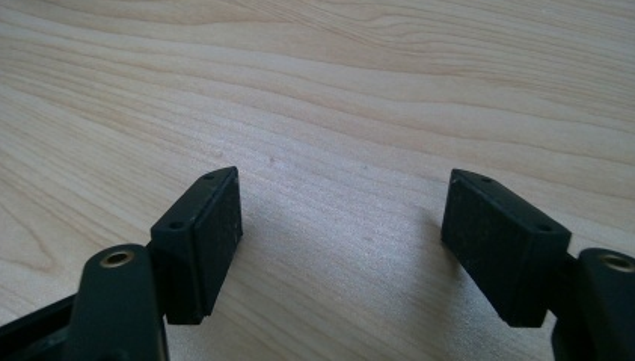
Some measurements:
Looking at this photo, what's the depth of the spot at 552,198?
111 mm

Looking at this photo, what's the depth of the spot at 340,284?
98 mm

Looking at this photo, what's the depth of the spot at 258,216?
108 mm

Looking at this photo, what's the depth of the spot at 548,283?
61 mm

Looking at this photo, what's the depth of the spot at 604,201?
111 mm

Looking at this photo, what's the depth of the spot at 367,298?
96 mm

